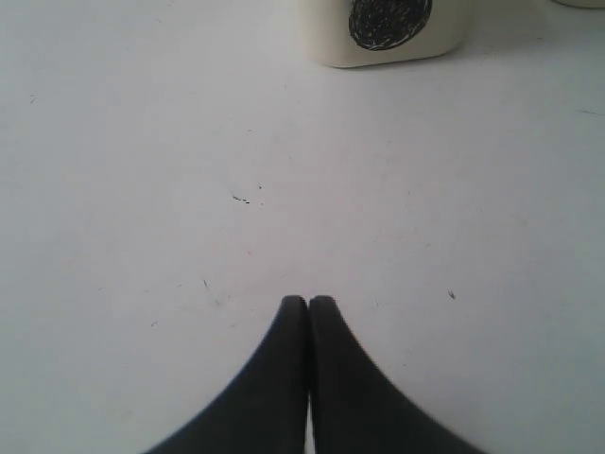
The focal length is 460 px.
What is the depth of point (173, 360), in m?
0.253
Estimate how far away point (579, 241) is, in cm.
28.0
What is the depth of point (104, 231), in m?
0.312
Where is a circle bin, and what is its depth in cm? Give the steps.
Location: (383, 28)
Endpoints: (303, 33), (465, 33)
Apparent size = 465 - 303 = 162 px
Physical size ~ 12.3 cm
Distance from the camera = focal length * physical size / apparent size = 460 * 12.3 / 162 = 34.9 cm
